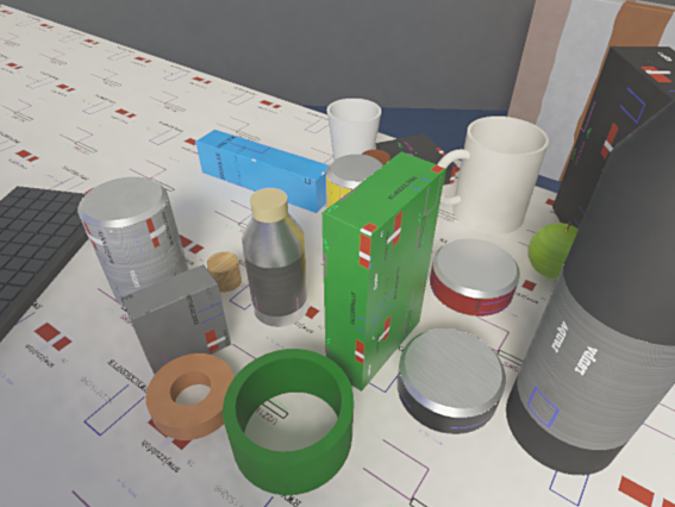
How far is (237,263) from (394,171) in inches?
8.22

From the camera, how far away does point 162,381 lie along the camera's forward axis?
0.404m

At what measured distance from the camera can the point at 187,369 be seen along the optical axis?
41.2 cm

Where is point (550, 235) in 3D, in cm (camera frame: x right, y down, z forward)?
(21.3, -1.9, 49.3)

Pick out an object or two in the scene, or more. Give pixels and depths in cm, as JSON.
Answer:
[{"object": "bottle", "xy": [275, 260], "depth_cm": 41.4}, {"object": "mug", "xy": [497, 175], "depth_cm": 52.4}, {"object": "cylinder", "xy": [225, 270], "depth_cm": 48.6}]

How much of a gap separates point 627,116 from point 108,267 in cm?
49.1

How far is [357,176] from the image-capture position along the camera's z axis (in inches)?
16.55

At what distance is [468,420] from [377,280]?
13.2 cm

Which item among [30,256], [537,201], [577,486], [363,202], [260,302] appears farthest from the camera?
[537,201]

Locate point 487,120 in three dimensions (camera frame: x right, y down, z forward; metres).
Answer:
(0.172, -0.152, 0.567)

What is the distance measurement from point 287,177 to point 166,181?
0.576 feet

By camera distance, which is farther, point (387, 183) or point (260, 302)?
point (260, 302)

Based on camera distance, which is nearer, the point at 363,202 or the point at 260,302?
the point at 363,202

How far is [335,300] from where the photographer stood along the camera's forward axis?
36.7 cm

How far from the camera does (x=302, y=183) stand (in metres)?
0.585

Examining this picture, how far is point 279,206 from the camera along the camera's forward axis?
39.7 cm

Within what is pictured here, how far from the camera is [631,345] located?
0.267 meters

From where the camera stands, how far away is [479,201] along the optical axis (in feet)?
1.817
